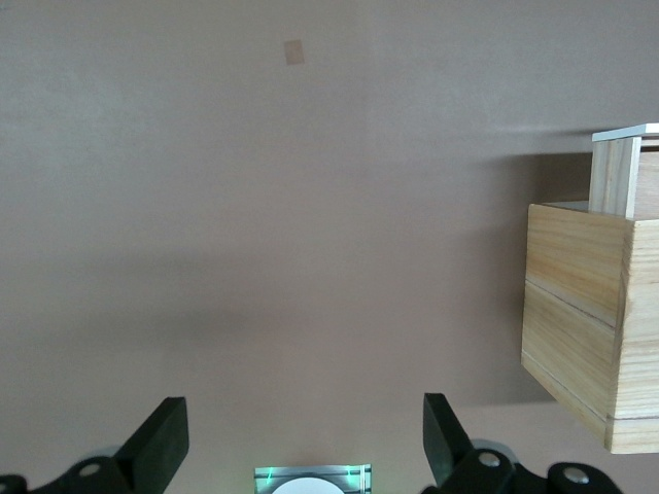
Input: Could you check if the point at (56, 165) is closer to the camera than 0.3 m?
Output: no
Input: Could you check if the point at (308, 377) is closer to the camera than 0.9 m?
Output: yes
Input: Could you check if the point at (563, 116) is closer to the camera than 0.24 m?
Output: no
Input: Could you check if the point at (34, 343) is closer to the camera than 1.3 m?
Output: yes
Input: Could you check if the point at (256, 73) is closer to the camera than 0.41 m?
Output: no
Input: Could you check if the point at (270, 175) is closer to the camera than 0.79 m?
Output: yes
